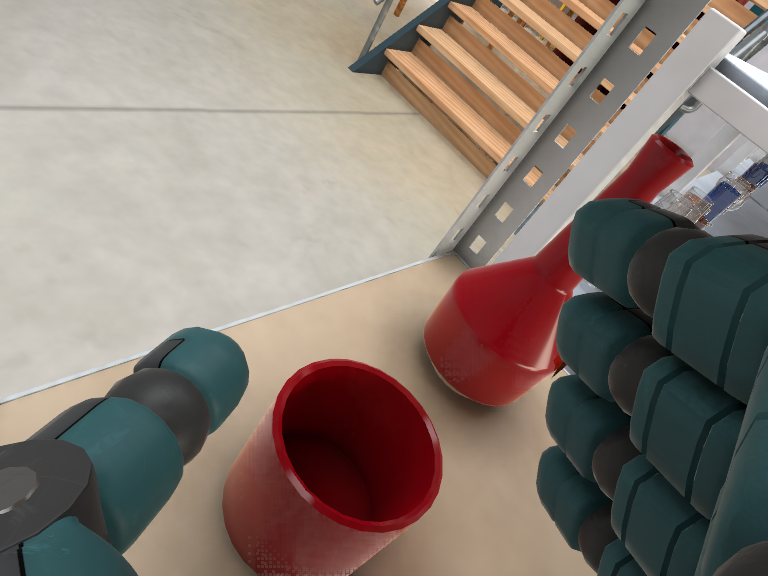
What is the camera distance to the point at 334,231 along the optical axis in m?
2.20

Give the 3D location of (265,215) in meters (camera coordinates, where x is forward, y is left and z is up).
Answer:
(2.058, 0.446, 0.273)

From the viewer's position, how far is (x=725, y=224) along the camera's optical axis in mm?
1668

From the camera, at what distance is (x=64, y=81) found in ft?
6.64

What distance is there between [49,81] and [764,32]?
339.6cm

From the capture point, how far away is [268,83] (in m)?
2.78

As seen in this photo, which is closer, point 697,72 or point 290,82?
point 697,72

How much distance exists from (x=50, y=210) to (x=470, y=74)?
2.53m

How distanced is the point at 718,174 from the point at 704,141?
546.5 cm

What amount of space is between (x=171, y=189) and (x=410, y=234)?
3.364 feet

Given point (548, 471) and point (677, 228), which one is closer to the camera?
point (677, 228)

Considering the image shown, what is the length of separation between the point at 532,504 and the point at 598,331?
0.24 meters

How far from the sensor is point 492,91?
10.705 ft

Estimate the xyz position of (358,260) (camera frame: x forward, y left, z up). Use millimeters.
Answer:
(2146, 100, 108)

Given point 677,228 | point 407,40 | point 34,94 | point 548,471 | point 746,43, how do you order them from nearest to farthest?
point 677,228
point 548,471
point 34,94
point 746,43
point 407,40

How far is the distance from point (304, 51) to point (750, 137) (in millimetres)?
3047

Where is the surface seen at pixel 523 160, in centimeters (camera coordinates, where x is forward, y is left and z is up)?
(45.0, -11.5, 10.5)

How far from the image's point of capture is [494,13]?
3.61 m

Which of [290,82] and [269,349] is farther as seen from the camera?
[290,82]

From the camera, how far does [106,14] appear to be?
2.48 meters

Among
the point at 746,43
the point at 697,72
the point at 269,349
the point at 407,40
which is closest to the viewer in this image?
the point at 269,349

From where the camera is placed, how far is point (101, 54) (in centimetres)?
225.4

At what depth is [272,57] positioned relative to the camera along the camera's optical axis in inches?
118.46
